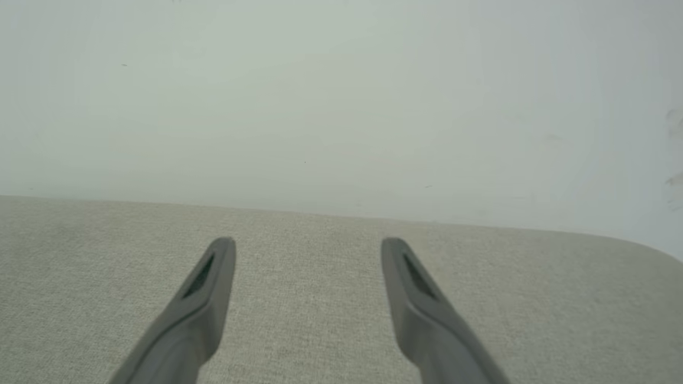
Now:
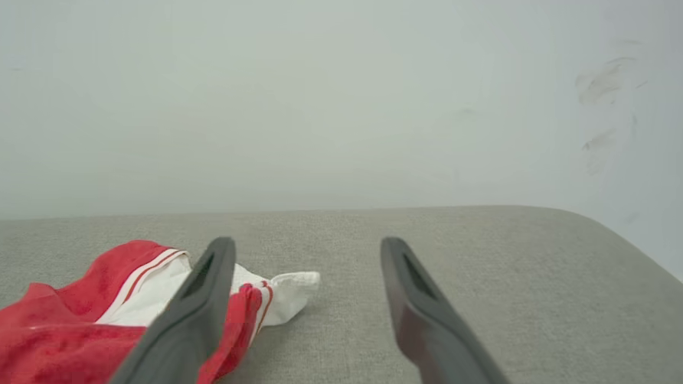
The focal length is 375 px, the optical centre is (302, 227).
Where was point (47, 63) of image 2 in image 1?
[151, 61]
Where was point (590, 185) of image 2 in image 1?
[670, 222]
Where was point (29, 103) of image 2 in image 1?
[129, 95]
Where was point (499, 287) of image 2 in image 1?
[579, 315]
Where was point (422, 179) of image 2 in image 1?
[493, 199]
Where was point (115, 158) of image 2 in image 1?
[199, 152]
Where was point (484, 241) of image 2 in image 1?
[563, 268]
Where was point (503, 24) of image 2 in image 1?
[596, 51]
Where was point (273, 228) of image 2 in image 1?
[351, 233]
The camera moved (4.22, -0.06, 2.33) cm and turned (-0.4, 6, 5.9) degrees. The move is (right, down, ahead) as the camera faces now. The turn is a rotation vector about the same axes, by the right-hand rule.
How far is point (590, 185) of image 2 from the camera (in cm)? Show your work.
Match in image 1: (670, 222)
Lens distortion: too large to triangulate
Depth by eye ≈ 58.9 cm
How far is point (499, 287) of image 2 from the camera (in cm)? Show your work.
Match in image 1: (579, 315)
Lens distortion: too large to triangulate
Depth by eye ≈ 30.2 cm
